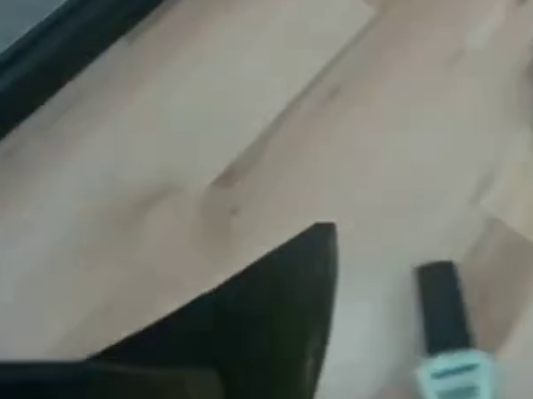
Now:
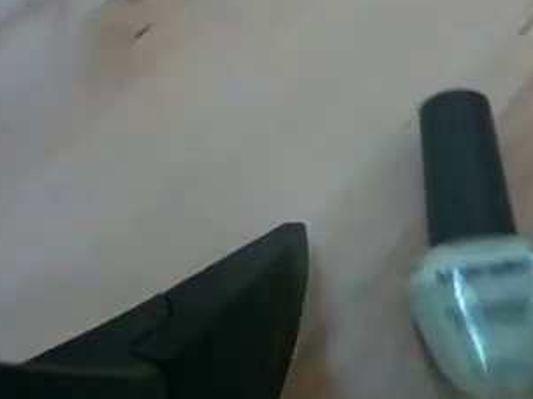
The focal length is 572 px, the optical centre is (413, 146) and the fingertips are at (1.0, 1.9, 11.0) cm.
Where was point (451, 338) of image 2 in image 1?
out of view
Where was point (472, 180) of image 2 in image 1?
[448, 316]
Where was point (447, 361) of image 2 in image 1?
out of view
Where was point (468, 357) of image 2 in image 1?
out of view
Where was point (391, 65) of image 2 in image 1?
[393, 229]
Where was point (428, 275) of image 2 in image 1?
[425, 372]
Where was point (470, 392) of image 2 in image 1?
out of view
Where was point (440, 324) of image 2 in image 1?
out of view
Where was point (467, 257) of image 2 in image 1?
[445, 363]
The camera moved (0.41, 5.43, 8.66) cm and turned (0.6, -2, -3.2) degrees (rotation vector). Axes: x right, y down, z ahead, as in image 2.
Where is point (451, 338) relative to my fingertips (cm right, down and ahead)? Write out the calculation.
Match in image 1: out of view, so can't triangulate
Estimated depth: about 9.5 cm
Right of the camera = (x - centre x) * depth / focal length = (451 - 413) * 9.5 / 572 = 0.6 cm
Down from the camera = (y - centre y) * depth / focal length = (338 - 146) * 9.5 / 572 = 3.2 cm
From the fingertips = (right, down, depth) - fingertips = (0.6, 3.2, 9.5) - (1.0, 1.9, 11.0) = (-0.4, 1.3, -1.5) cm
Between the fingers? yes
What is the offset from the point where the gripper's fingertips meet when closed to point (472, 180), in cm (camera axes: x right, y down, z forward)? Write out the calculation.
Match in image 1: (448, 316)
Lens distortion: small
Without the rotation = (448, 316) rotated by (-0.6, 2, 3.2) degrees = (458, 325)
Shift in y = 325 - 180 = 145 px
Pixels from centre = 325 - 146 = 179 px
Depth = (focal length * move down - pixels from centre * move ahead) / shift = (572 * 5.43 - 179 * 8.66) / 145 = (3105.96 - 1550.14) / 145 = 1555.82 / 145 = 10.7 cm
Right of the camera = (x - centre x) * depth / focal length = (472 - 413) * 10.7 / 572 = 1.1 cm
Down from the camera = (y - centre y) * depth / focal length = (180 - 146) * 10.7 / 572 = 0.6 cm
From the fingertips = (right, down, depth) - fingertips = (1.1, 0.6, 10.7) - (1.0, 1.9, 11.0) = (0.1, -1.3, -0.3) cm
Between the fingers? maybe
